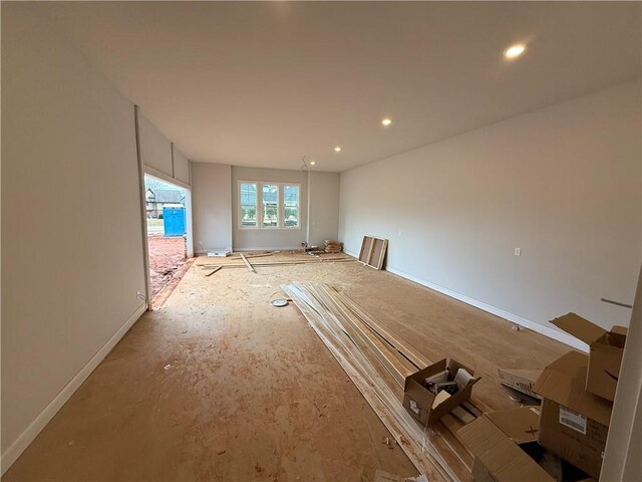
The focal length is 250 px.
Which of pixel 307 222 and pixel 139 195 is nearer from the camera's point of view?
pixel 139 195

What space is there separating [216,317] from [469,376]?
9.30 feet

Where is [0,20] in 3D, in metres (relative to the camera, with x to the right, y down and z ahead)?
(-1.70, -1.17, 1.34)

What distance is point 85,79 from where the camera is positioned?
2096mm

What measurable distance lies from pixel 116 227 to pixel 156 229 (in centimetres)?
1273

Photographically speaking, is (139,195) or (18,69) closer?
(18,69)

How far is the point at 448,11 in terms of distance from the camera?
1.58 m

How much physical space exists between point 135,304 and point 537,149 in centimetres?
525

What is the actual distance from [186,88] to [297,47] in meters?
1.43

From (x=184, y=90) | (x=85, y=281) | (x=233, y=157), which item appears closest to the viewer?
(x=85, y=281)

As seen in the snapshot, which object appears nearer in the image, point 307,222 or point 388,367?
point 388,367

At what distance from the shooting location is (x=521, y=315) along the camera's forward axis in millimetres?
3297

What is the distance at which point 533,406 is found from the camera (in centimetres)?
173

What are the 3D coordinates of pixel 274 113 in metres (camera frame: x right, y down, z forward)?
(-0.62, -1.68, 3.34)

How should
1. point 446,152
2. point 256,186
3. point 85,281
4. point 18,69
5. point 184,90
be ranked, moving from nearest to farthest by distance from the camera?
point 18,69 → point 85,281 → point 184,90 → point 446,152 → point 256,186

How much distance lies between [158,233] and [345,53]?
13.0 meters

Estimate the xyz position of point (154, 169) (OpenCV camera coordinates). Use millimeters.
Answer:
(-2515, -1087, 3824)

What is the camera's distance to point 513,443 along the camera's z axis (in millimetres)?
1251

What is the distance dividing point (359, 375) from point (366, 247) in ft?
15.9

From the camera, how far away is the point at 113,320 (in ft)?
8.33

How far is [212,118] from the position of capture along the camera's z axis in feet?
11.7

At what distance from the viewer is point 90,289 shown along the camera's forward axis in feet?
7.02

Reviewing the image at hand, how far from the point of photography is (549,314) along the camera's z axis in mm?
3018
